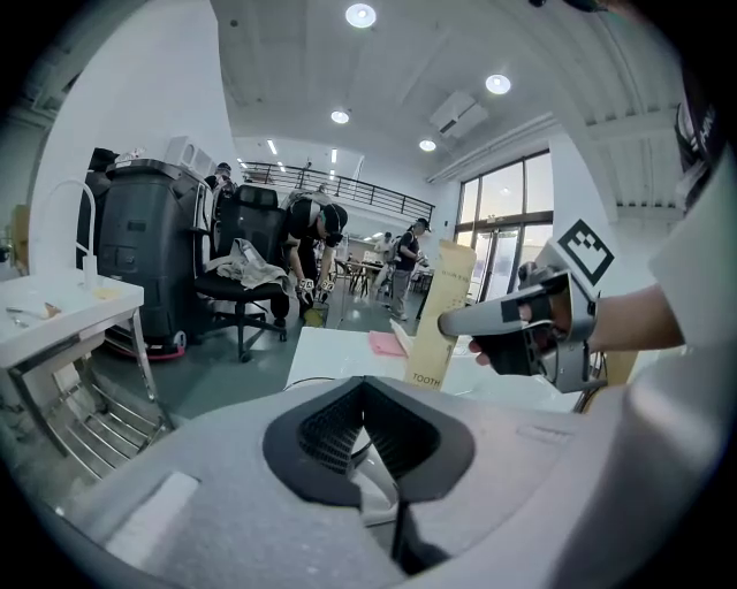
> Tell me the distance from the viewpoint to point (x=380, y=229). Measure in feet.
19.3
> Taking point (x=511, y=193) as the closer one, how much farther is point (x=393, y=224)? Measure in feet.
7.9
> How far away does the tan packet at (x=443, y=300) sit from the point where this was shot? Measure in feet.
0.6
> Quick check: how far is point (x=511, y=193) from the tan packet at (x=443, y=300)? Measure in feet.
18.5
> Is point (x=340, y=197) set back farther from the camera than point (x=493, y=306)?
yes
